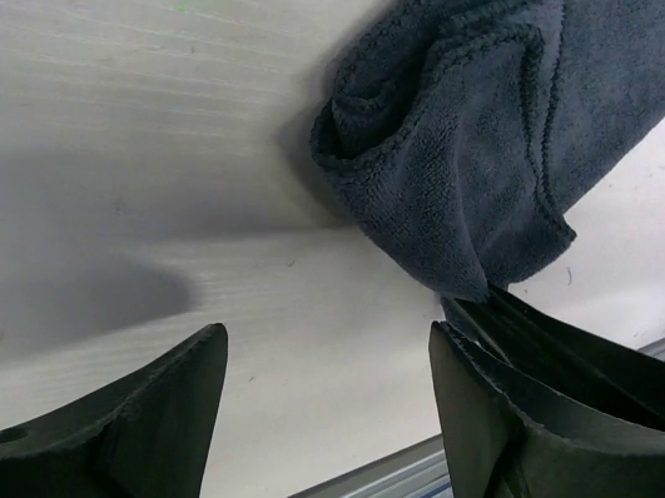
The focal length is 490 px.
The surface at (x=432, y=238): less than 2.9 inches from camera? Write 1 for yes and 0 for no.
0
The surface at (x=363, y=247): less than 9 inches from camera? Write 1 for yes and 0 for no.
1
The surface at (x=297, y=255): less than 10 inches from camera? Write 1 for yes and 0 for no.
1
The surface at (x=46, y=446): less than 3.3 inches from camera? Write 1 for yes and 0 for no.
1
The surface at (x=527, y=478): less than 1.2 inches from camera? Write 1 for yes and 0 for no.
0
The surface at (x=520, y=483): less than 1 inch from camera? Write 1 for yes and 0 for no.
0
